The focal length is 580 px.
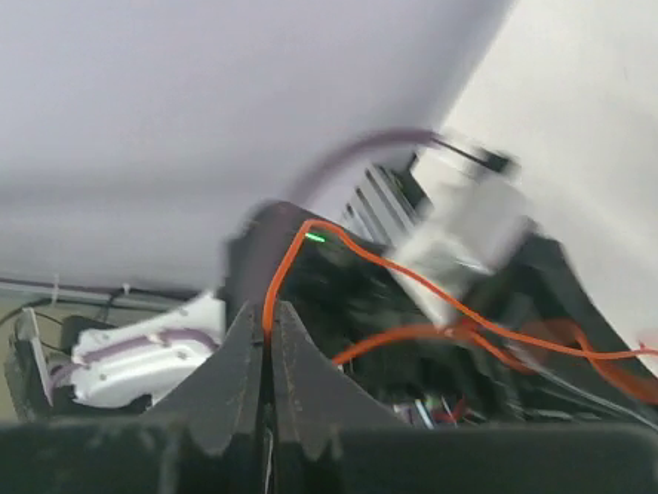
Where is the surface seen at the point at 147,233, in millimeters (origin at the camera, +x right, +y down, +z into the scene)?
(-244, -18, 758)

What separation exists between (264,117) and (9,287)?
0.397m

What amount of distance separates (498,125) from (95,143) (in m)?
0.448

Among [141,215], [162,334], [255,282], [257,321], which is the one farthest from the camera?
[141,215]

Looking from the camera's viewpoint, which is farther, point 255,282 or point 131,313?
point 131,313

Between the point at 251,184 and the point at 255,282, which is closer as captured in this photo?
the point at 255,282

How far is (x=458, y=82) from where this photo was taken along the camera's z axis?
72.3cm

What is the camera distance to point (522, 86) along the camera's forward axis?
59.8cm

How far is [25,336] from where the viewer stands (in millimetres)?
750

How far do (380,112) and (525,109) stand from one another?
0.208m

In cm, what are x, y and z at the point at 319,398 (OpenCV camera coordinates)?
(-0.2, 2.2, 8.4)

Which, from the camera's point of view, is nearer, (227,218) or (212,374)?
(212,374)

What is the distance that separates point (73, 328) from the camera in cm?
51.2

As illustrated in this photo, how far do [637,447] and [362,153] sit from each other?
2.509ft

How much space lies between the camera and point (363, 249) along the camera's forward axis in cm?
30.7

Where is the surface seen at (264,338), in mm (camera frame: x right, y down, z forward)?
(-13, 18, 112)

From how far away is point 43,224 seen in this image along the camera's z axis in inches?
27.47

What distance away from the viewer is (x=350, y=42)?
2.205 feet

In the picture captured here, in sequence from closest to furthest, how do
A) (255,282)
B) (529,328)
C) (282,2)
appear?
(529,328), (255,282), (282,2)

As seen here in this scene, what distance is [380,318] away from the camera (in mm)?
330

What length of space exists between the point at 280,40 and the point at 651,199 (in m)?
0.399

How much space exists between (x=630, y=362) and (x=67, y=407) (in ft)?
1.343

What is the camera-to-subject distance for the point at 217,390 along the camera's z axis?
86 mm
